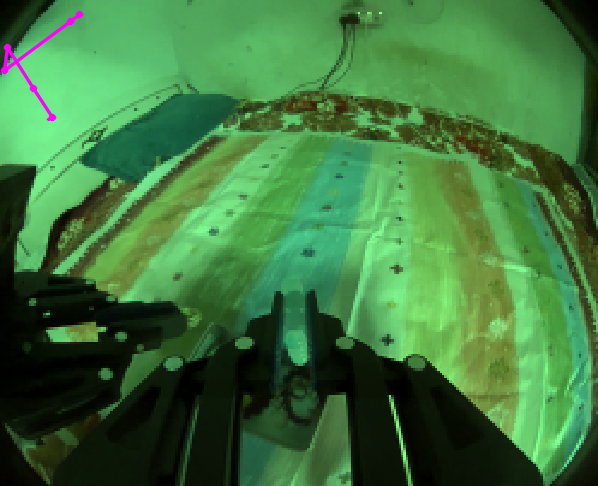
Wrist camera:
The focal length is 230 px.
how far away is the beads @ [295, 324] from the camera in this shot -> The distance from the camera to the beads @ [295, 324] is 12 cm.
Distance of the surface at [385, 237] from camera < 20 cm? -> Nope.
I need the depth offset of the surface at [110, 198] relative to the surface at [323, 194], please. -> The depth of the surface at [110, 198] exceeds that of the surface at [323, 194] by 9 cm.
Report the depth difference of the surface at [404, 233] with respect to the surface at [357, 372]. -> The depth of the surface at [404, 233] exceeds that of the surface at [357, 372] by 30 cm.
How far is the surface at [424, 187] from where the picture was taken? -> From the look of it, the surface at [424, 187] is 46 cm from the camera.
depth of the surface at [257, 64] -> The camera's distance to the surface at [257, 64] comes out to 80 cm.
